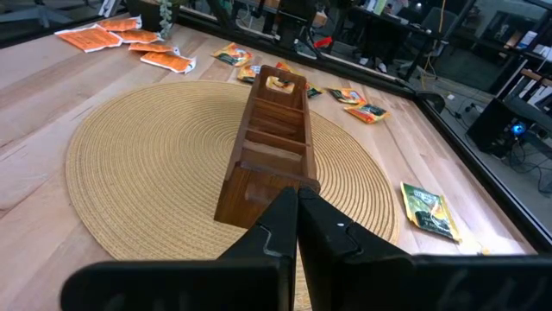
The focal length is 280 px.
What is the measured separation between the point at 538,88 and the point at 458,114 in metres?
0.804

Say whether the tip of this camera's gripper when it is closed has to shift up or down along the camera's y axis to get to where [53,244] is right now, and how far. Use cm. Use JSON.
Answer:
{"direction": "down", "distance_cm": 4.2}

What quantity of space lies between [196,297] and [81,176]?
0.835 ft

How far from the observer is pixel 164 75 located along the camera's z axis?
1.423ft

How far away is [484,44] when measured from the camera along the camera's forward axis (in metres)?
4.113

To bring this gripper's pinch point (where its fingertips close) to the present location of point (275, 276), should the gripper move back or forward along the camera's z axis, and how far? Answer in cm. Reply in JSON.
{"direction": "back", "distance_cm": 7.4}

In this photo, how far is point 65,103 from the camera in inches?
12.22

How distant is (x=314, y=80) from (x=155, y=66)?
13.02 inches

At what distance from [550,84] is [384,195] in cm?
392.1

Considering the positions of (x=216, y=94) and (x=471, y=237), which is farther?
(x=216, y=94)

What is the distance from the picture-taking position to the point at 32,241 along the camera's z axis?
18.5 cm

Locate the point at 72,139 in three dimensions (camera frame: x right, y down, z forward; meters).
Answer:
(-0.196, -0.014, 0.269)

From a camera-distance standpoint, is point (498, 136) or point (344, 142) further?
point (498, 136)

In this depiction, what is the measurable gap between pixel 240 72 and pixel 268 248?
19.99 inches

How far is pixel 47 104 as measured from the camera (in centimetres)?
29.8

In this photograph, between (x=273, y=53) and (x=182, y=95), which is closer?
(x=182, y=95)

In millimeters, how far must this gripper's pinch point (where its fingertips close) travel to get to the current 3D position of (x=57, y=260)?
176

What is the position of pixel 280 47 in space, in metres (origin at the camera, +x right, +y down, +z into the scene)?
(0.015, -0.265, 0.693)

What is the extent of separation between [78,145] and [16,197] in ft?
0.232

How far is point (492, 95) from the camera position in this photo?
4.256m

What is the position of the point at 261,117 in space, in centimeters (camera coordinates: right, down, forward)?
(-1.6, -4.6, 35.3)

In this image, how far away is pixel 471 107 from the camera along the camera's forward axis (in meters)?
3.682

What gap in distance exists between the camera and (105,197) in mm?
228

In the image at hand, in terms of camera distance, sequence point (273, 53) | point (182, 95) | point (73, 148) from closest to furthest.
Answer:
point (73, 148), point (182, 95), point (273, 53)

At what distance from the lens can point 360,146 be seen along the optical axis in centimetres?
43.1

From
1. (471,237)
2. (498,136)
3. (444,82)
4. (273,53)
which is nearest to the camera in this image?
(471,237)

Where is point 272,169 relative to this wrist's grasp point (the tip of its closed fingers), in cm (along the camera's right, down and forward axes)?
(-1.3, -0.6, 11.2)
